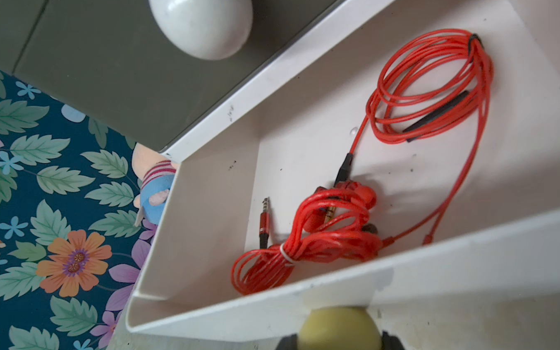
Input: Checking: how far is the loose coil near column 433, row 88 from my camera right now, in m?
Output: 0.139 meters from the camera.
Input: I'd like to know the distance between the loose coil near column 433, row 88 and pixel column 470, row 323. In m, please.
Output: Roughly 0.126 meters in a straight line.
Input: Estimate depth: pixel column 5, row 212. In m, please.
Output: That's 0.518 meters.
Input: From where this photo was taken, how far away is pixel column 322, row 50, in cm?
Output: The depth is 11.1 centimeters.
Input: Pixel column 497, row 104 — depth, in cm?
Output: The depth is 11.2 centimeters.
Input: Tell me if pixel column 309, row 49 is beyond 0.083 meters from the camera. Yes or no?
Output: yes
